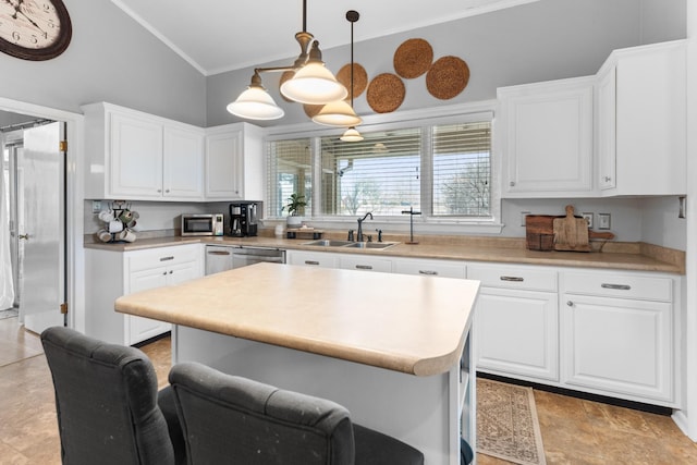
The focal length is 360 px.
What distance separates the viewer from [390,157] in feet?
12.1

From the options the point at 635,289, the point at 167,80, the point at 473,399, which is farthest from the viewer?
the point at 167,80

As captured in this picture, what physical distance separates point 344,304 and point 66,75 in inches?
140

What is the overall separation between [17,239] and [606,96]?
19.7 feet

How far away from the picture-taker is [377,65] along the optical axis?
3648mm

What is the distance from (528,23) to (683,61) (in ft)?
4.30

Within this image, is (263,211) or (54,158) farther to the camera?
(263,211)

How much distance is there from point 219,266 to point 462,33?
10.6 ft

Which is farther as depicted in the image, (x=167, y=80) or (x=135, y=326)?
(x=167, y=80)

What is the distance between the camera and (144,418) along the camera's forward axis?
83 cm

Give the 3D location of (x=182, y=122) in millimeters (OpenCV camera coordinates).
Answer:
(-1948, -1290, 4273)

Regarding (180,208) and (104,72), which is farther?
(180,208)

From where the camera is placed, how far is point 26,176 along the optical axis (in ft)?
12.0

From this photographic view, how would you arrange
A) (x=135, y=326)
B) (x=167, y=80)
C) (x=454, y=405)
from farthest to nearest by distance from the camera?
1. (x=167, y=80)
2. (x=135, y=326)
3. (x=454, y=405)

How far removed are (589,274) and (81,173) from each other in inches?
163

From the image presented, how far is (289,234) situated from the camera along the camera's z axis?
4008 millimetres

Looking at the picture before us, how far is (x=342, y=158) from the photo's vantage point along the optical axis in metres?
3.94

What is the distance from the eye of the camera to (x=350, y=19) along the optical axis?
340 cm

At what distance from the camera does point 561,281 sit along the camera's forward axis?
234cm

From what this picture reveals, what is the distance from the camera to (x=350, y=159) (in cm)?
389

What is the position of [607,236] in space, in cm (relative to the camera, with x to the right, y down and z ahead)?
(194, 3, 273)

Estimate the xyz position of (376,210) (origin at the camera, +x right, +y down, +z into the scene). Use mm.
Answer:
(286, -224, 3754)

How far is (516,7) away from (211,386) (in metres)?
3.66
